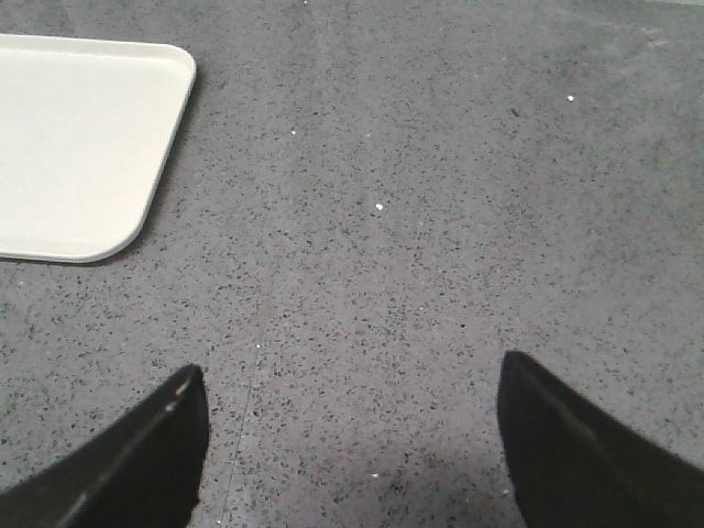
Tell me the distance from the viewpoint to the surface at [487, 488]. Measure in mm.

Approx. 276 mm.

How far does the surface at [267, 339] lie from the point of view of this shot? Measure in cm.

Approx. 32.0 cm.

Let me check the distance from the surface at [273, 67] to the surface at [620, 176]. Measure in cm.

Approx. 29.4 cm.

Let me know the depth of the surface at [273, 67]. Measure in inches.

Approx. 18.5 in.

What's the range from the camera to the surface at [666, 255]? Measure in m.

Approx. 0.365 m.

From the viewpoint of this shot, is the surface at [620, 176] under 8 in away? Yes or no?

No.

